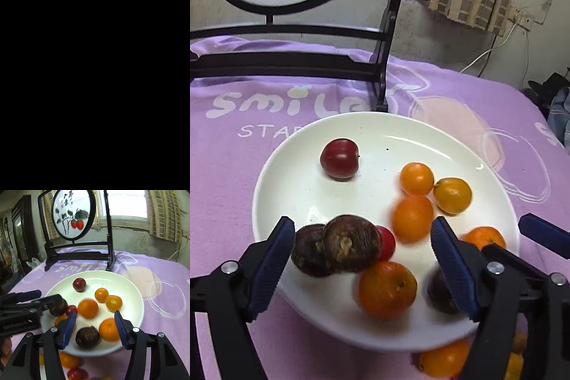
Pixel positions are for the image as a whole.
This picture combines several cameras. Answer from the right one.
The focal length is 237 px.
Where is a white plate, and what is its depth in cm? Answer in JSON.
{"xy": [442, 146], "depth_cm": 28.3}
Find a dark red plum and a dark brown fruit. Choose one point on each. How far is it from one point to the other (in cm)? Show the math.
Dark red plum: pixel (339, 158), depth ≈ 22.4 cm
Dark brown fruit: pixel (352, 242), depth ≈ 15.1 cm
Difference across the image ≈ 5.8 cm
Depth difference = 22.4 - 15.1 = 7.3 cm
Straight-line distance = √(difference across the image² + depth difference²) = √(5.8² + 7.3²) = 9.3 cm
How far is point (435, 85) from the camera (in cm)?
41.8
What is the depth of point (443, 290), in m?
0.151
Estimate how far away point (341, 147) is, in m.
0.227
